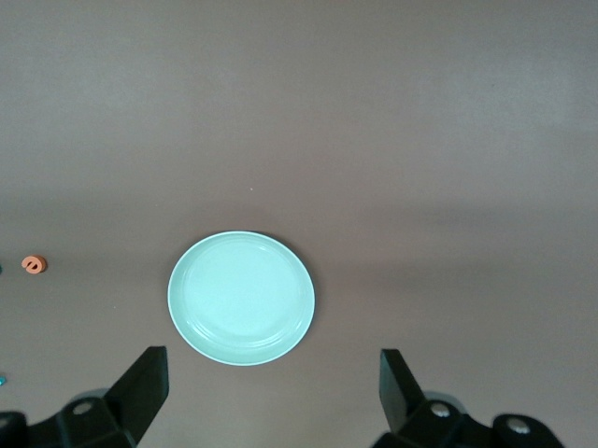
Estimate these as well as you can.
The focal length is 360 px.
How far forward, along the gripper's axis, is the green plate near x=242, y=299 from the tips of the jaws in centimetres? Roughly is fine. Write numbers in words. thirty-four centimetres
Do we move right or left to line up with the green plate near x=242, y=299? left
